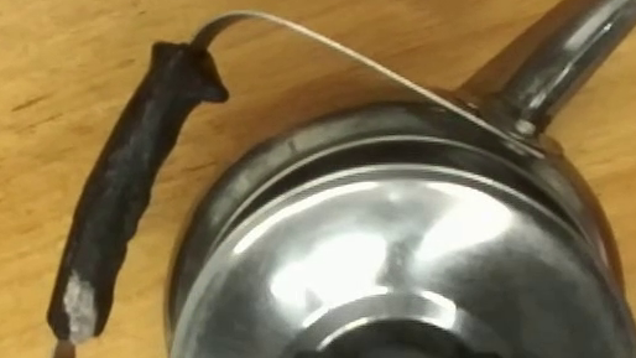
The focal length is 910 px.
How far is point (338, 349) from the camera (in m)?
0.17
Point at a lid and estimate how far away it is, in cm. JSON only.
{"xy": [402, 240], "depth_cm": 17.4}
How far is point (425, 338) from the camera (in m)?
0.17
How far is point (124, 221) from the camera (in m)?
0.21
